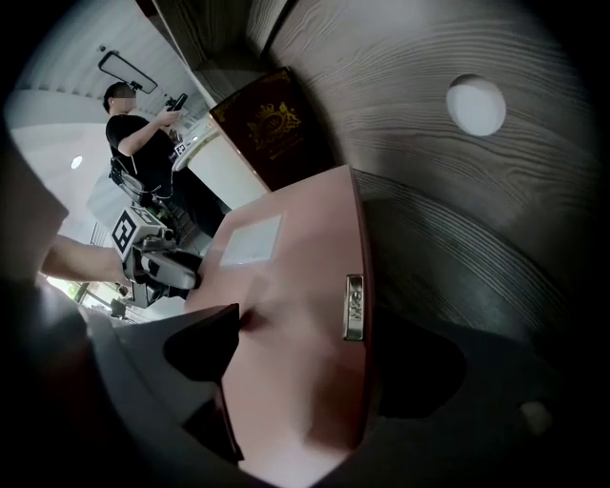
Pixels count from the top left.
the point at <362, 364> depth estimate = 6 centimetres
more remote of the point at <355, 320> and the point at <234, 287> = the point at <234, 287>
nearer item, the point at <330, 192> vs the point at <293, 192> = the point at <330, 192>
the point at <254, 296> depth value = 12 centimetres
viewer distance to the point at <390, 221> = 23 centimetres
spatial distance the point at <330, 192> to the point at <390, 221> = 16 centimetres
